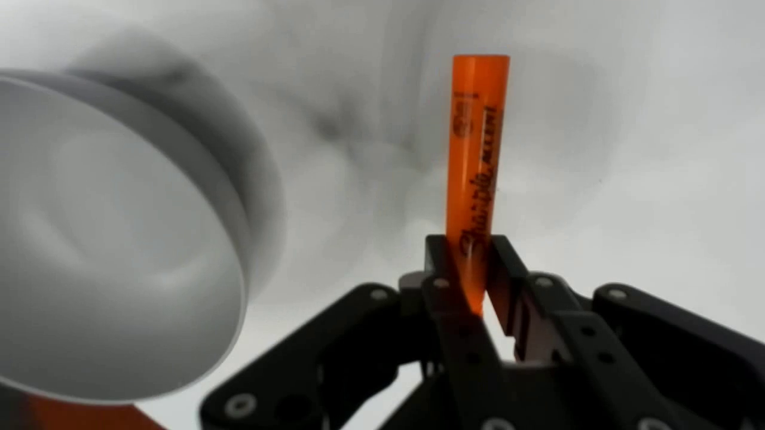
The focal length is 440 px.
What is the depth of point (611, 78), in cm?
20.8
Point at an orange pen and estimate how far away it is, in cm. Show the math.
Pixel: (479, 70)
Edges: (448, 182), (495, 185)
Size in pixels = sqrt((495 - 448)^2 + (185 - 182)^2) = 47 px
Actual size: about 1.6 cm
Depth = focal length * actual size / size in pixels = 440 * 1.6 / 47 = 15.0 cm
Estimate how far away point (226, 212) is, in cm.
18.3
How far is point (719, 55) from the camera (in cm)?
20.1
